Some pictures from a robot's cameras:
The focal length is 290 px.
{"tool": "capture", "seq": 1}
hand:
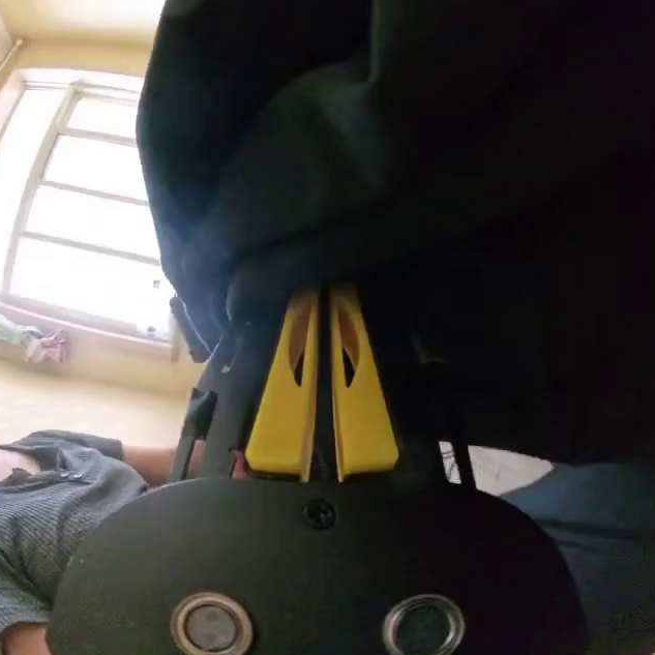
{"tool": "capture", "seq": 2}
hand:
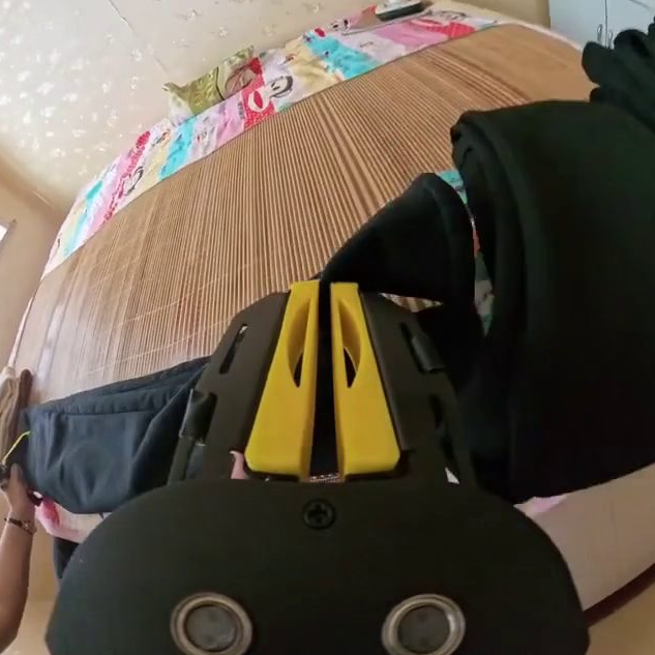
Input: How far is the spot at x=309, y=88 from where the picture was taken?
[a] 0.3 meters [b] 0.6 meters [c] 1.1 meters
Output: b
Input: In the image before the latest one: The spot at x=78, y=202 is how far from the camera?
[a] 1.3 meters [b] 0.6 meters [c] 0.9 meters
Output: a
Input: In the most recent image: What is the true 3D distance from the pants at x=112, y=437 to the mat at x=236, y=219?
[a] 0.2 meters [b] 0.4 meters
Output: b
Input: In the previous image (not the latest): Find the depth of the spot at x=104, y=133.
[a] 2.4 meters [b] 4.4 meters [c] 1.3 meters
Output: c
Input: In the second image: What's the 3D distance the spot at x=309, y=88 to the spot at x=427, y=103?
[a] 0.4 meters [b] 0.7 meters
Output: a
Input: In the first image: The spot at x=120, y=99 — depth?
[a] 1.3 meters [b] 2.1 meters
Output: a
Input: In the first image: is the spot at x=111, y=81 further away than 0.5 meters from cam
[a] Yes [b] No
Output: a
